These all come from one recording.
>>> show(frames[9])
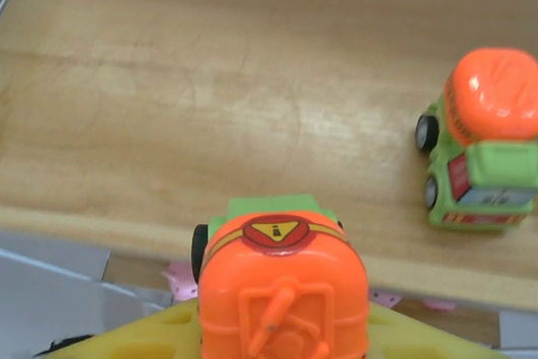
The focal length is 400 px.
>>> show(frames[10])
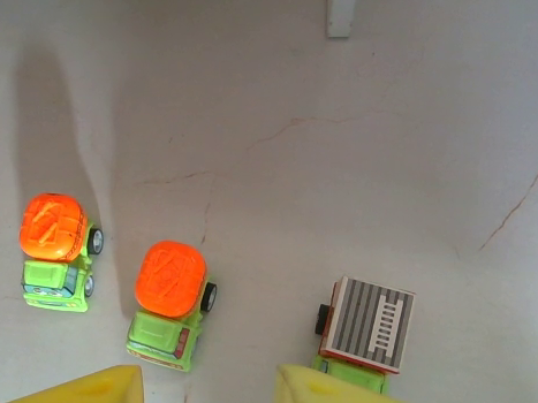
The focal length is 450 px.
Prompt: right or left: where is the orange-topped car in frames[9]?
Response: right

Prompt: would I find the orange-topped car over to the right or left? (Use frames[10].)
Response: left

